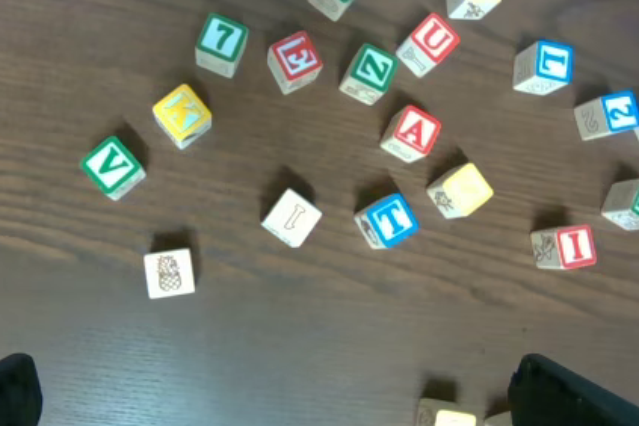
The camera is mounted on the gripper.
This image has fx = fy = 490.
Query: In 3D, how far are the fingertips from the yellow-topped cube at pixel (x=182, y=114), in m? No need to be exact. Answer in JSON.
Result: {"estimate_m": 0.27}
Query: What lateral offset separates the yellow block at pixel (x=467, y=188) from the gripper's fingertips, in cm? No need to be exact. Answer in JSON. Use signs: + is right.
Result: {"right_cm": 14}
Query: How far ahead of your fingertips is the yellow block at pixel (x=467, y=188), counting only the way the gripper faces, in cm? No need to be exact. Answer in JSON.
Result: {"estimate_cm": 26}
